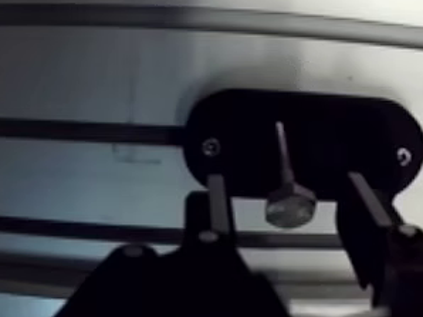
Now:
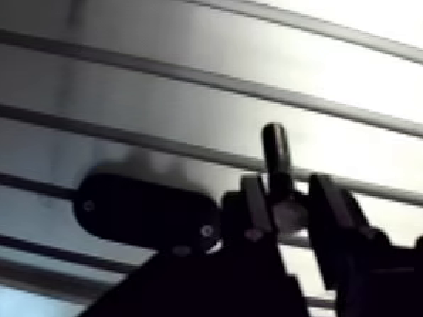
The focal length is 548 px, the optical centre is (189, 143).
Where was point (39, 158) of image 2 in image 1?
[109, 83]
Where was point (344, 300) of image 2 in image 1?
on the gripper
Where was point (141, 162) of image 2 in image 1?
[287, 63]
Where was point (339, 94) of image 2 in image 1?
out of view
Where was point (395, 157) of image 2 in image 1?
out of view
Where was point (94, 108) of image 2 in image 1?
out of view
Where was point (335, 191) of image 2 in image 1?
on the gripper
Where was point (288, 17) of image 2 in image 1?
out of view
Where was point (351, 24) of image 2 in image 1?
out of view
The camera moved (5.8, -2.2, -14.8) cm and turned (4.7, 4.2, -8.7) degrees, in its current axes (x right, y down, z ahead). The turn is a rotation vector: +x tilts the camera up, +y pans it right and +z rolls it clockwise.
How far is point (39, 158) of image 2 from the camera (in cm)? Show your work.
Match in image 1: (109, 83)
Lens distortion: too large to triangulate
Estimated depth ≈ 36.6 cm
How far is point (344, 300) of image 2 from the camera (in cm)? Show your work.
Match in image 1: it moves with the camera, so can't triangulate
Estimated depth ≈ 13.9 cm
